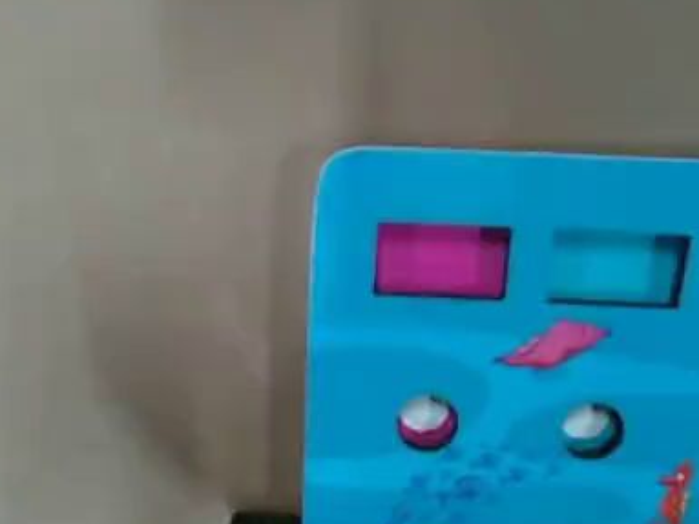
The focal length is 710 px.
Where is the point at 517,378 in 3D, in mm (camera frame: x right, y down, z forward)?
(31, 22, 134)

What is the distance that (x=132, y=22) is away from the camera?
132 millimetres

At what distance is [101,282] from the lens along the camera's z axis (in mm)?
140

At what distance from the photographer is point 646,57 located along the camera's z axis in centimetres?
13.4

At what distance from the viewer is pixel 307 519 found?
13.7 centimetres

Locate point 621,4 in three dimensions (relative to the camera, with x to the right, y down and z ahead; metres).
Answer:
(0.048, -0.046, 0.133)

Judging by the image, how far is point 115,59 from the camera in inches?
5.23

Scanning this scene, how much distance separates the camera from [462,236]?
0.131m

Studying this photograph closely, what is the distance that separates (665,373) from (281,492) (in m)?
0.080

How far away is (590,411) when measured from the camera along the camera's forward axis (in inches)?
5.46

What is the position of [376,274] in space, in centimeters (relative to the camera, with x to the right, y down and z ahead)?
(0.5, 0.3, 13.1)

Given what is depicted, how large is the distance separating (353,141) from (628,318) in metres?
0.060

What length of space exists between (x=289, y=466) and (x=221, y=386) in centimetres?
2.3

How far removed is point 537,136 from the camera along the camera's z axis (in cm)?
13.6

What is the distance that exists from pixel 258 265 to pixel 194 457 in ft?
0.145

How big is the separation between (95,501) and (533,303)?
10.1 cm

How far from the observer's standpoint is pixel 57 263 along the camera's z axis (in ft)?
0.456
